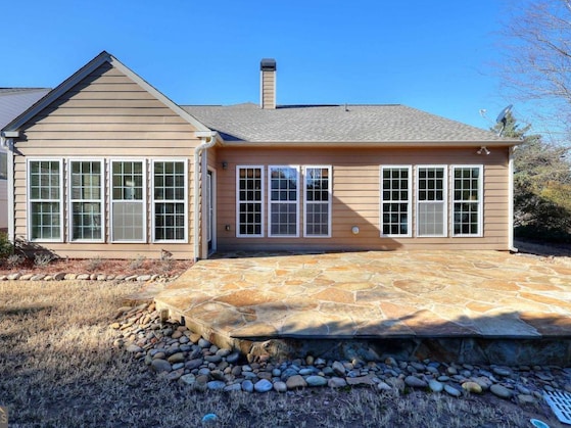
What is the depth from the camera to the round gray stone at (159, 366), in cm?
278.5
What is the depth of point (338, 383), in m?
2.541
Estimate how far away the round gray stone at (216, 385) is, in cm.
252.3
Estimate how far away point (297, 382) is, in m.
2.529
